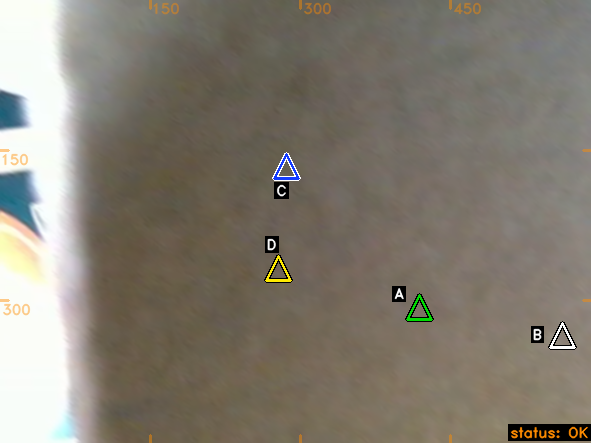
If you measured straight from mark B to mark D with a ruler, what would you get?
2.5 centimeters
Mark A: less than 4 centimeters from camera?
No
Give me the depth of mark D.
4.9 centimeters
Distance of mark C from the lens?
4.7 centimeters
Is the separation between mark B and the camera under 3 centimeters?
No
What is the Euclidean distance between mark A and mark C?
1.5 centimeters
